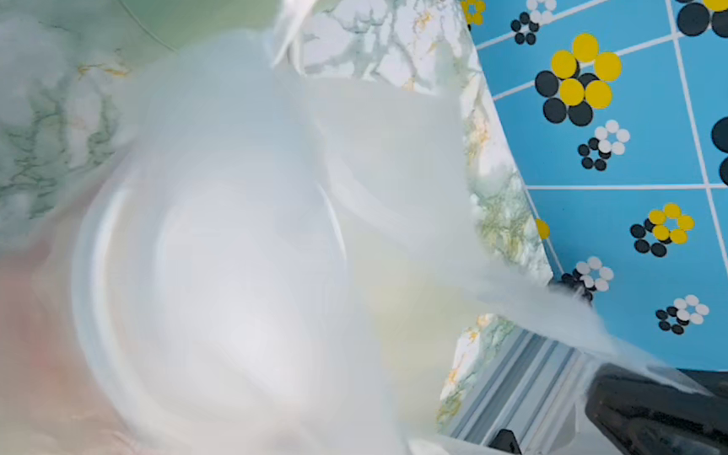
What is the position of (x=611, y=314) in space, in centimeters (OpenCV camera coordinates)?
(31.3, 10.1, 67.5)

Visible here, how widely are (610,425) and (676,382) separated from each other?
0.082 feet

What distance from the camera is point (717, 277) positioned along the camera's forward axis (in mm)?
567

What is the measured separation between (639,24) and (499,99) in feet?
0.552

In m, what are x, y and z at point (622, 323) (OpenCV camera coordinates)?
(0.325, 0.112, 0.670)

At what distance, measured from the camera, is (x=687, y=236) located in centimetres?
56.5

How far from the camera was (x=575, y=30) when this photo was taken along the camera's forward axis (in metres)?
0.539

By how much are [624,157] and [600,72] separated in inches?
3.47

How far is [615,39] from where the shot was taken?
51.8cm

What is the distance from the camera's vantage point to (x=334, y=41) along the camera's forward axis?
451 mm

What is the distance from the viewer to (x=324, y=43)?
0.443 metres

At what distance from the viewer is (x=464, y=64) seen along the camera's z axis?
56.2 cm

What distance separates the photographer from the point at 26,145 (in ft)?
1.002

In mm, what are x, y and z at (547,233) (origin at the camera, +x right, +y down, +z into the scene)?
(230, 6, 672)

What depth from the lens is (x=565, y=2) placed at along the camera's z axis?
533mm
